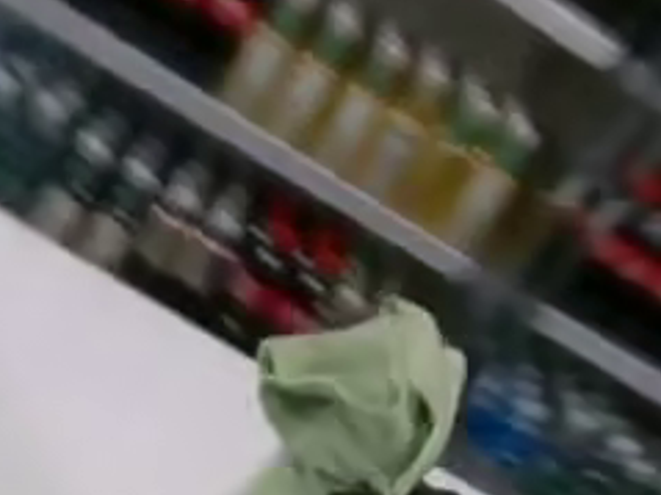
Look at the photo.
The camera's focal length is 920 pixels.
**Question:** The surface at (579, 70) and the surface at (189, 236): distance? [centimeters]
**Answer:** Around 62.9 centimeters

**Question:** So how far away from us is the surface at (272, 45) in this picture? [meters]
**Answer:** Around 1.269 meters

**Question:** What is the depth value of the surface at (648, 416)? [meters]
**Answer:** Around 1.674 meters

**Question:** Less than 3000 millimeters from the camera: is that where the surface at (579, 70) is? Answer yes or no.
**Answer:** Yes

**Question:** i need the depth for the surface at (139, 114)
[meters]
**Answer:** Around 1.507 meters

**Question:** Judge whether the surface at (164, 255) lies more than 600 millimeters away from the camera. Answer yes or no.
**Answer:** Yes

